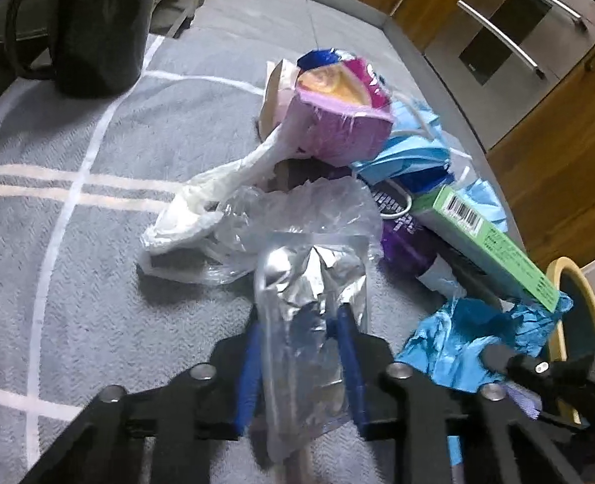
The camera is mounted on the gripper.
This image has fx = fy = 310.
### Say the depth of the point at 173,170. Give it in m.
about 0.17m

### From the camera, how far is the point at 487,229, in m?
about 0.16m

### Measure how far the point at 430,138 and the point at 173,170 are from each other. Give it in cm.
about 17cm

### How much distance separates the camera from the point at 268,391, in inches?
about 4in

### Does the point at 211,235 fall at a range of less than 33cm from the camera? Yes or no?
yes

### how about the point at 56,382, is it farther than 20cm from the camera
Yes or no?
no

